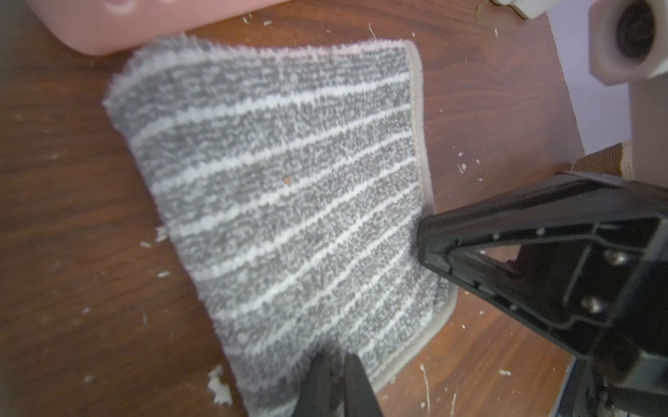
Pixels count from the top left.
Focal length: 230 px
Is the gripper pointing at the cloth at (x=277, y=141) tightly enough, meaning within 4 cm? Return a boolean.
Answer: false
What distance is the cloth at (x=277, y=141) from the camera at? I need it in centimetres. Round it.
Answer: around 9 cm
